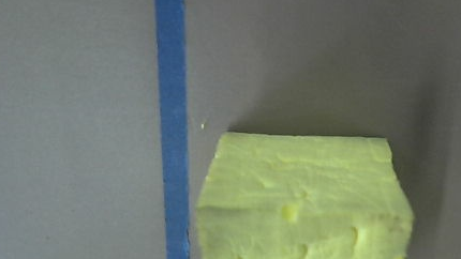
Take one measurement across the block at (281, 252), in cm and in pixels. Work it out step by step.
Actual size ≈ 5.6 cm
Opposite edges: (201, 249), (403, 258)
Size in the image = √((403 − 201)² + (258 − 249)²) = 202 px
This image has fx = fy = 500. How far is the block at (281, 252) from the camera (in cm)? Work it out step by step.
Depth = focal length × actual size / size in the image = 500 × 5.6 / 202 = 13.9 cm
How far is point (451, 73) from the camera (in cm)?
17.6
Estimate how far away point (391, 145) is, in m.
0.188
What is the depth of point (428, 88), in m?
0.178
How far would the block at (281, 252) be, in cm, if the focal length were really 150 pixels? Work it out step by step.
Depth = focal length × actual size / size in the image = 150 × 5.6 / 202 = 4.2 cm
